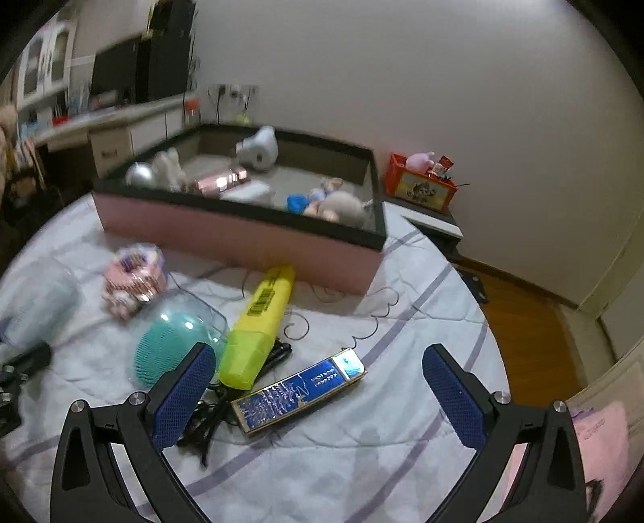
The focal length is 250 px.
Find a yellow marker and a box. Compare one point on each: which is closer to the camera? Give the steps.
Yellow marker: pixel (251, 336), depth ≈ 12.6 cm
Box: pixel (329, 255), depth ≈ 17.4 cm
Comparison: 12.6 < 17.4
Closer to the camera: yellow marker
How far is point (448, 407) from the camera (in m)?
0.08
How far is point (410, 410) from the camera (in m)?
0.13
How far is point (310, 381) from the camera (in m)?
0.13
